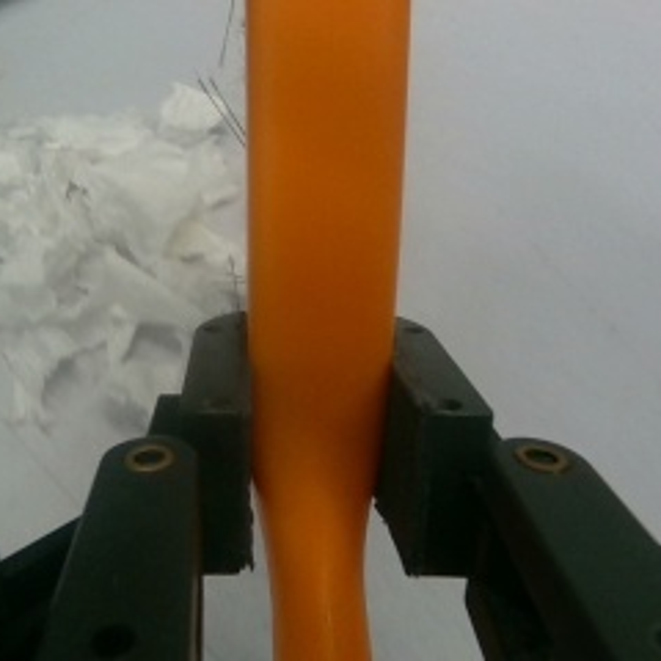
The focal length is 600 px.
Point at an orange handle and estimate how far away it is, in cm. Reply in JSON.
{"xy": [326, 48], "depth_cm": 7.7}
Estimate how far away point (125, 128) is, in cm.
28.8
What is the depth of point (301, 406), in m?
0.087
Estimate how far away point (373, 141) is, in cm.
7.9
